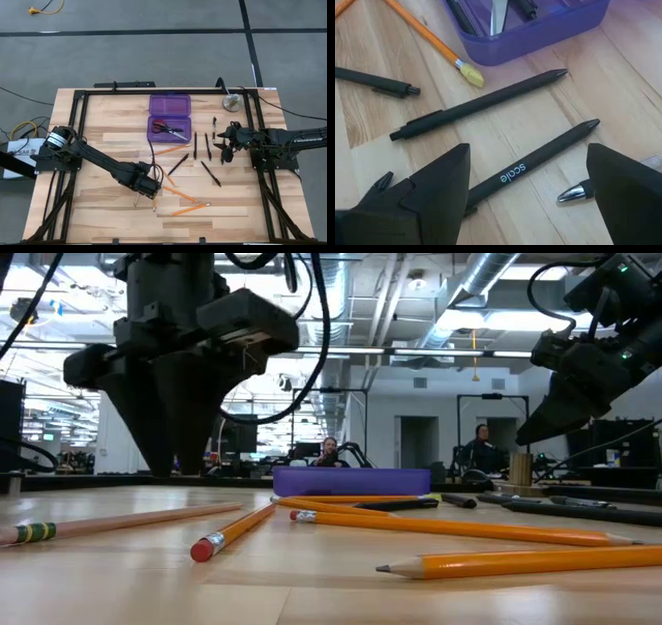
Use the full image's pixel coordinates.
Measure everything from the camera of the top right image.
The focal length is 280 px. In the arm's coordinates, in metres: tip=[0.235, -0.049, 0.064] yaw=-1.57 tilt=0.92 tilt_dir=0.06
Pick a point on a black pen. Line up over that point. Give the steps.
Black pen: at (523, 170)
Going straight down, the gripper lands at: (531, 202)
Gap right in the image: about -0.004 m
Gap up in the image: about 0.019 m
Image right, in the arm's axes = (cos(yaw), sin(yaw)) = (cos(-1.57), sin(-1.57)) = (0.001, -1.000)
Image up, in the arm's axes = (-sin(yaw), cos(yaw)) = (1.000, 0.001)
Move = gap right * image right + gap up * image up = -0.004 * (0.001, -1.000) + 0.019 * (1.000, 0.001) = (0.019, 0.004) m
New position = tip + move = (0.235, -0.049) + (0.019, 0.004) = (0.254, -0.045) m
Length of the move = sqrt(0.019^2 + 0.004^2) = 0.019 m
Lined up before moving (within 0.02 m)? 0.019 < 0.02, so yes
